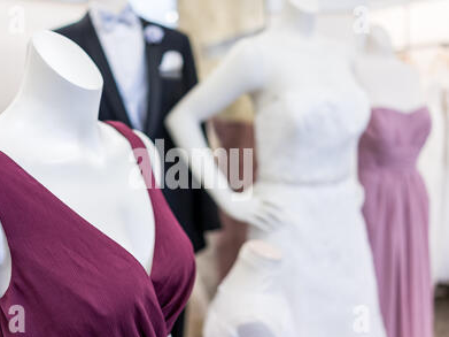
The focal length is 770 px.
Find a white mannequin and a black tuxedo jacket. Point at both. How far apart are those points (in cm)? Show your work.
White mannequin: at (254, 307), depth ≈ 200.5 cm
Black tuxedo jacket: at (157, 110), depth ≈ 215.5 cm
Offset across the image ≈ 58.7 cm
Depth offset = 215.5 − 200.5 = 15.0 cm
Total distance = √(offset across the image² + depth offset²) = √(58.7² + 15.0²) = 60.6 cm
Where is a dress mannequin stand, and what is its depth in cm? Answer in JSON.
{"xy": [396, 190], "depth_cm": 256.3}
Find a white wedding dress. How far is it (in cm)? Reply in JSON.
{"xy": [306, 227], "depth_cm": 220.6}
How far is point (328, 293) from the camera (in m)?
2.256
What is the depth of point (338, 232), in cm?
225.4
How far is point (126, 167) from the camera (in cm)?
160.5
